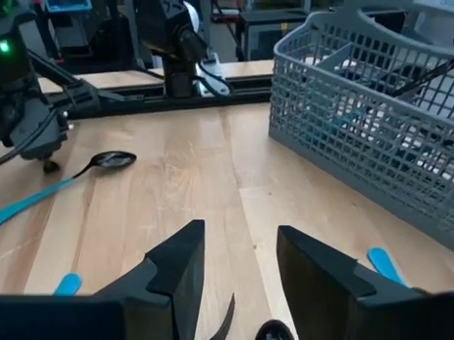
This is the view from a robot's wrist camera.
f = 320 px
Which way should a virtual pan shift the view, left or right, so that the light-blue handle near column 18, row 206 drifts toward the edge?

right

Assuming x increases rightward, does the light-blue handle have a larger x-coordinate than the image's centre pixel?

no

